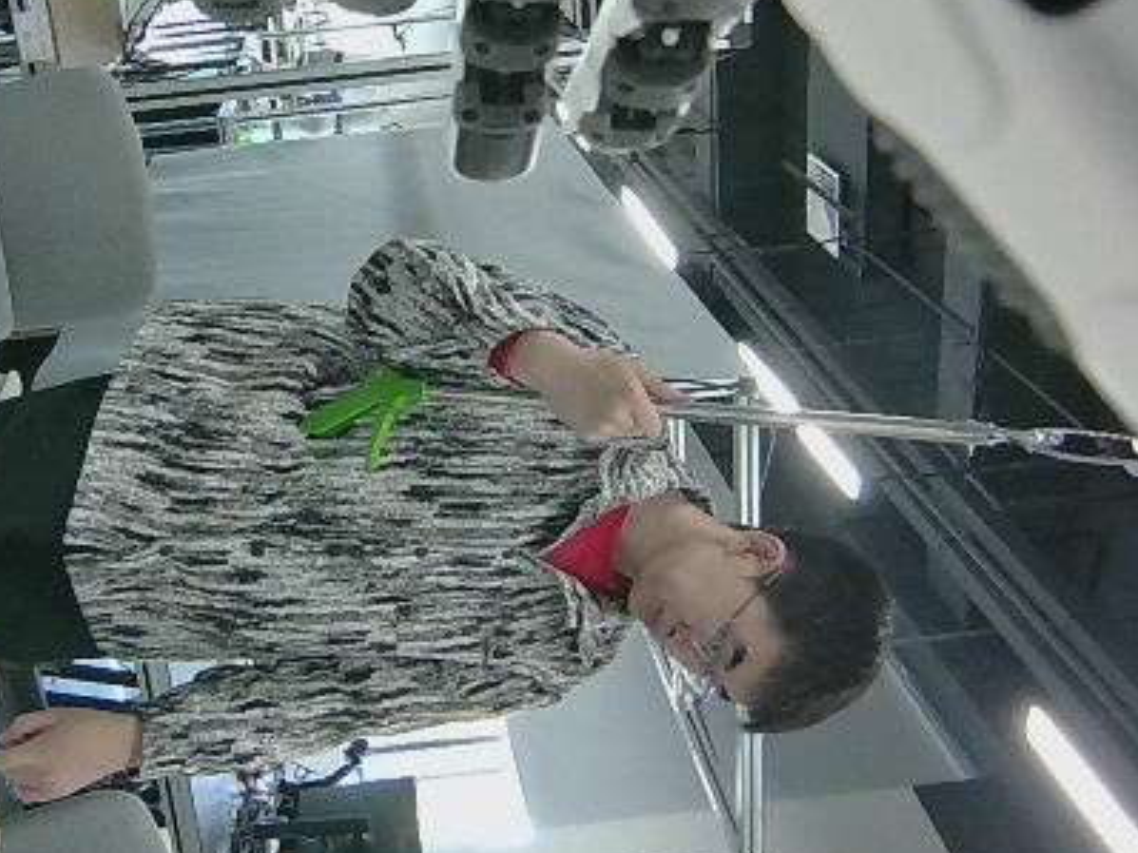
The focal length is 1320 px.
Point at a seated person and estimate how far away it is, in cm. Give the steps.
Pixel: (400, 526)
Opposite edges: (389, 244), (436, 726)
Size in pixels = √((436 - 389)² + (726 - 244)²) = 484 px
Real size ≈ 56.1 cm
Depth = focal length × real size / size in pixels = 1320 × 56.1 / 484 = 153.0 cm
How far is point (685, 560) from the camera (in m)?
1.447
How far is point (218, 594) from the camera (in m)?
1.460
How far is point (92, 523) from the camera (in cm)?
144.9
